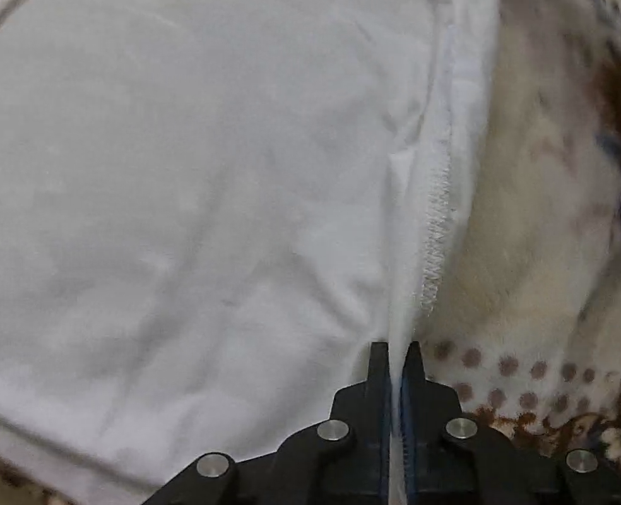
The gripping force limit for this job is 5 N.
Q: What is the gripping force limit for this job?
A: The gripping force limit is 5 N.
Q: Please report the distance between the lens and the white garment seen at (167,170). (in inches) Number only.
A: 7.2
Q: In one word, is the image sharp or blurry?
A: Blurry
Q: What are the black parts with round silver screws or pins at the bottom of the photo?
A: Gripper jaws
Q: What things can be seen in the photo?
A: White cloth, patterned fabric, black gripper jaws
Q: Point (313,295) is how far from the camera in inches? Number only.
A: 6.8
